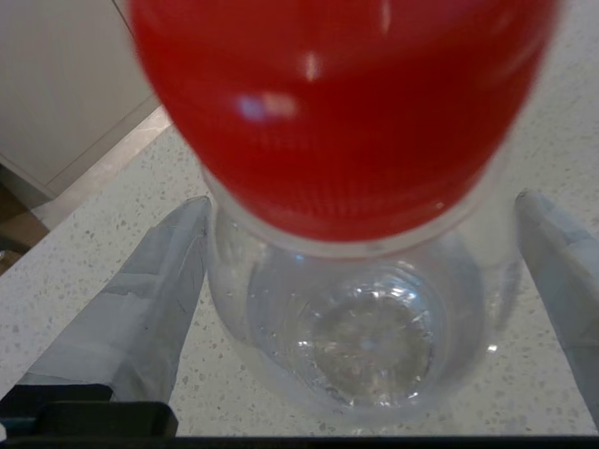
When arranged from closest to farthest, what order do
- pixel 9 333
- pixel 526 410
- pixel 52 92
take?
pixel 526 410 → pixel 9 333 → pixel 52 92

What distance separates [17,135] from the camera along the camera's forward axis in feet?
4.328

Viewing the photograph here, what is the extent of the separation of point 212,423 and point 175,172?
16.6 cm

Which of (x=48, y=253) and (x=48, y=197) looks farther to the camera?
(x=48, y=197)

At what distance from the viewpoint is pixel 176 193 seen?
28.1 centimetres

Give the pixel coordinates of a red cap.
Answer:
[338,106]

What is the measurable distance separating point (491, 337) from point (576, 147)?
0.474 feet

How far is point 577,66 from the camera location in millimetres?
284

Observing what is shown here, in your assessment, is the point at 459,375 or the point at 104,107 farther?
the point at 104,107

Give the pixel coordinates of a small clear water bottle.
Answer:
(356, 337)

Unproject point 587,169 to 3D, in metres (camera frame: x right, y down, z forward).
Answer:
(0.186, -0.036, 0.246)

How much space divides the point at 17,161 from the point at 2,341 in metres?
1.367

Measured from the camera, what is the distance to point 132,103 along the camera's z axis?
145.6 cm

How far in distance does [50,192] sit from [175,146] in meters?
1.449

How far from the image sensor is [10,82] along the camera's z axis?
3.964 feet

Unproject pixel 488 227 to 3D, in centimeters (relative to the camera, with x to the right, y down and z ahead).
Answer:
(11.5, 0.2, 23.7)

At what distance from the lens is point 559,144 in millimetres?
258

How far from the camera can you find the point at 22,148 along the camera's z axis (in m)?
1.353

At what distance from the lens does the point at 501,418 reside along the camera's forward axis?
194mm
